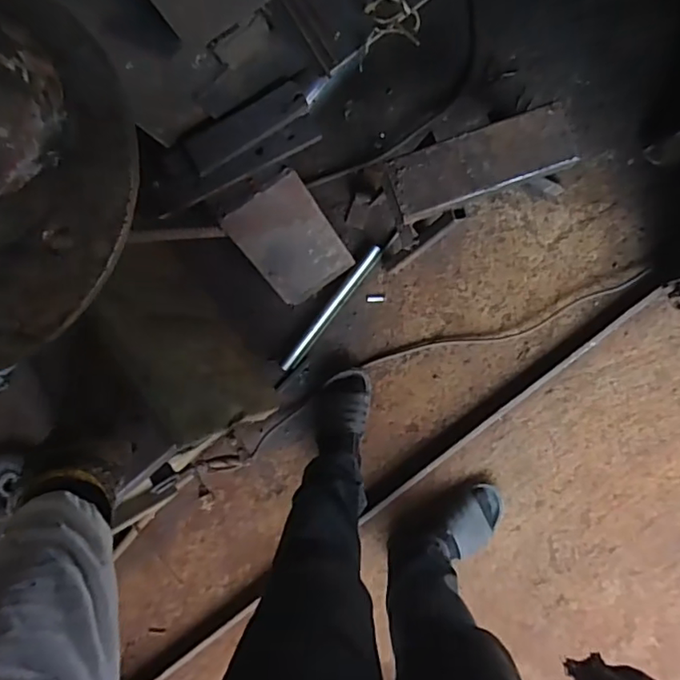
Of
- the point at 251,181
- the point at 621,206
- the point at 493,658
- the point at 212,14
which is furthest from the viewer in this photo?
the point at 621,206

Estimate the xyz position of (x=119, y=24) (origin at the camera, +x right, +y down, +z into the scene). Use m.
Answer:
(-0.246, -0.356, 0.628)

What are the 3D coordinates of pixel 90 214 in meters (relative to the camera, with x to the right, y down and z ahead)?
(-0.143, -0.074, 0.332)

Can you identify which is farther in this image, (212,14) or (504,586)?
(504,586)

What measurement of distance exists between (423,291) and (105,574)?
85.2 cm

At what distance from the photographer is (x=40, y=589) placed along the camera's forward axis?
1.291 ft

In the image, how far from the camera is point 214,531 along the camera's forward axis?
4.011 ft

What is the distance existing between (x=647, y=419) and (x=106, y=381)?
3.316 ft

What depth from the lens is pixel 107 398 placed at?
67.8cm

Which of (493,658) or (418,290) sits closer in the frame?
(493,658)

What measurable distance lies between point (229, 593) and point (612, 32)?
1.371 m

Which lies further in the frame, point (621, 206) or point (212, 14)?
point (621, 206)

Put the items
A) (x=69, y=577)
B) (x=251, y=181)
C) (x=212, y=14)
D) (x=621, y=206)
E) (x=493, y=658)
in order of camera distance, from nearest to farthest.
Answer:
(x=69, y=577) < (x=212, y=14) < (x=493, y=658) < (x=251, y=181) < (x=621, y=206)

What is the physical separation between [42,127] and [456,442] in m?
0.986

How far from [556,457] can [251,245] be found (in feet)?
2.402

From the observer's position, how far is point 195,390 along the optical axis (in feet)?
2.770

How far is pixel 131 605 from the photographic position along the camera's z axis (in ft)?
4.009

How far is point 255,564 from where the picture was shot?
1226 millimetres

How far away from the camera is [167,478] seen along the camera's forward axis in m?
0.961

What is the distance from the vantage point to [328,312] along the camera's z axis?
1189mm

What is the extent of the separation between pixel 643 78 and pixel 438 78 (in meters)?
0.409

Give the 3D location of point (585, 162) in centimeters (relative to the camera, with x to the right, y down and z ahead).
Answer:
(50.1, -36.5, 111.8)

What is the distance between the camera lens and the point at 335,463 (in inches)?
43.45
